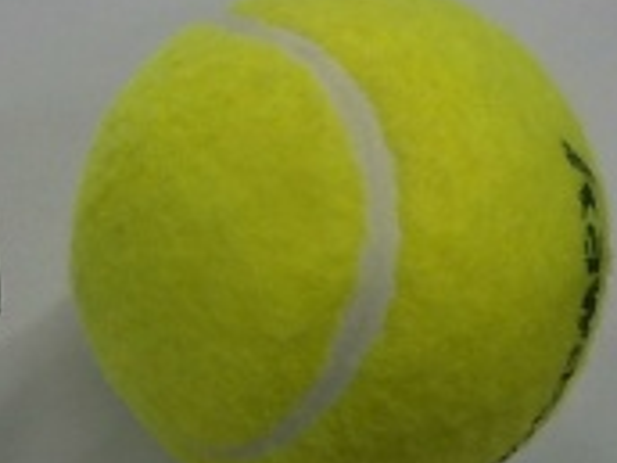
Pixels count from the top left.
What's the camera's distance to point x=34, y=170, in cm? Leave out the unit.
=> 13.2
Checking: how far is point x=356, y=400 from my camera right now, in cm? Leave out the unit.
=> 7.2
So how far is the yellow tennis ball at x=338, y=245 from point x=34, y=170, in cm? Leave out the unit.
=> 8.1
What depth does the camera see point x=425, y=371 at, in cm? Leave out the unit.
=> 7.2
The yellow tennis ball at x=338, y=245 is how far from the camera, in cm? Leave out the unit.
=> 6.9
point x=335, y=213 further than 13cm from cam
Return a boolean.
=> False
